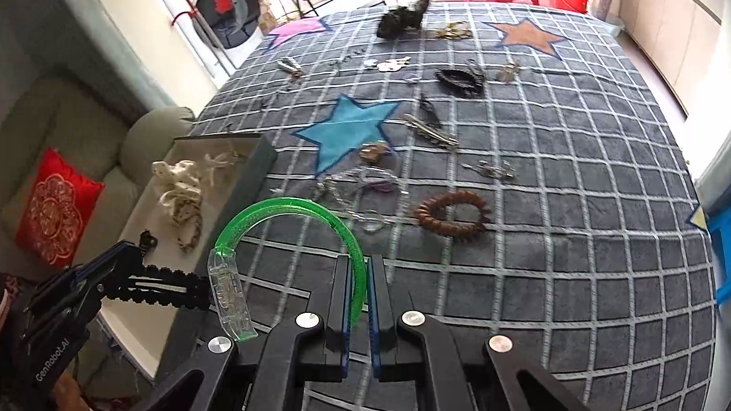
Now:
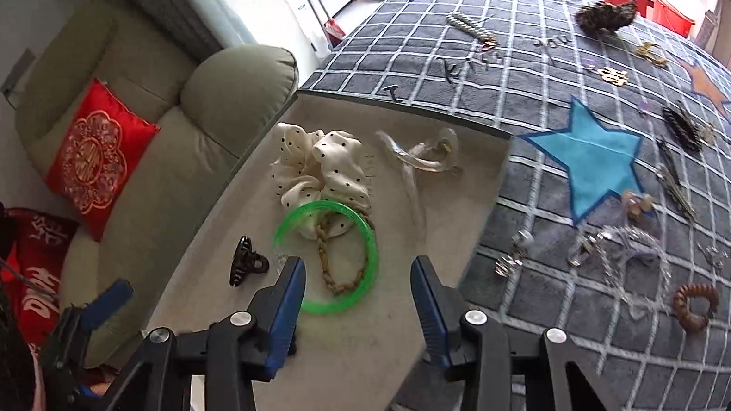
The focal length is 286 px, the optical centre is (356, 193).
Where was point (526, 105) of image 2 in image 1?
[303, 112]
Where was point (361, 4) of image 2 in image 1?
hidden
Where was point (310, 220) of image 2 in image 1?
[171, 213]
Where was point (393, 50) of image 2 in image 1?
[237, 98]
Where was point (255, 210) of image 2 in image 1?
[153, 215]
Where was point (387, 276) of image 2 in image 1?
[207, 230]
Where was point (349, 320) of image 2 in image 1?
[189, 259]
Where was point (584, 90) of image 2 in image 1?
[355, 86]
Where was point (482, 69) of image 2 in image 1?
[284, 96]
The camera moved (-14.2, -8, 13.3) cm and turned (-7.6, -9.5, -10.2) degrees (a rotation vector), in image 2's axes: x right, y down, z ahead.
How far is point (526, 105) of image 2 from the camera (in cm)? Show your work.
Same point in image 1: (303, 112)
Lens distortion: too large to triangulate
Depth by eye ≈ 21.9 cm
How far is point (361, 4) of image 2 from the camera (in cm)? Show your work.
Same point in image 1: hidden, so can't triangulate
Depth by eye ≈ 166.1 cm
